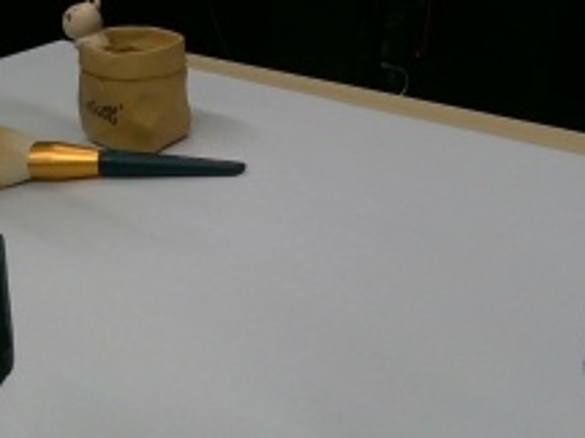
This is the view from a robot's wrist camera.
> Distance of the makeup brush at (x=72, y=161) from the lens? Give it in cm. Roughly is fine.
39
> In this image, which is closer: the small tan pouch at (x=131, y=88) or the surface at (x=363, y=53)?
small tan pouch at (x=131, y=88)
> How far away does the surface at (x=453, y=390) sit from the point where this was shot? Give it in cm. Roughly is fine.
24
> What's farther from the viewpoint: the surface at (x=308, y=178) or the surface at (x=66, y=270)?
surface at (x=308, y=178)
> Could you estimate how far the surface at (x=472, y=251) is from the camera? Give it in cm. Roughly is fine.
33
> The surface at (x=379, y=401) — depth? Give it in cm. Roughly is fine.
24
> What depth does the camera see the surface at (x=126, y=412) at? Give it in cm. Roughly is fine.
23
